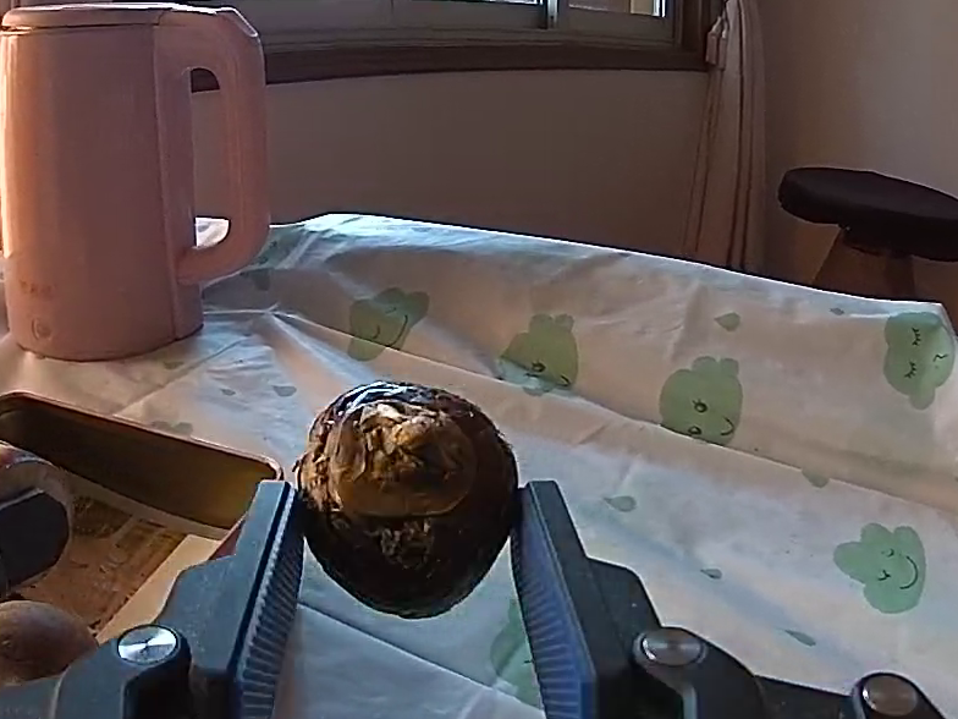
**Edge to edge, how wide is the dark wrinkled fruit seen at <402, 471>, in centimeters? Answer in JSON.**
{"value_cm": 3.6}

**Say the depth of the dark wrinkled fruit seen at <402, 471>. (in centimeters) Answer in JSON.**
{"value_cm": 11.1}

